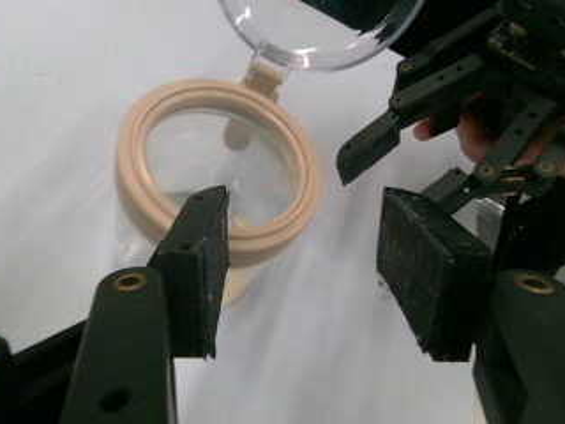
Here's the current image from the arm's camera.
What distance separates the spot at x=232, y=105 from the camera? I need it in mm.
166 mm
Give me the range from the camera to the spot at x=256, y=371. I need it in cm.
20.2 cm
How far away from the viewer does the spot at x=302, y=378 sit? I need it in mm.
210 mm
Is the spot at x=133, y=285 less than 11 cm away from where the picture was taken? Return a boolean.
True
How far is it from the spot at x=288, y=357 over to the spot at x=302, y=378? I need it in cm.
1.3 cm
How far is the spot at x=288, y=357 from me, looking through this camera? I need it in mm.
213 mm
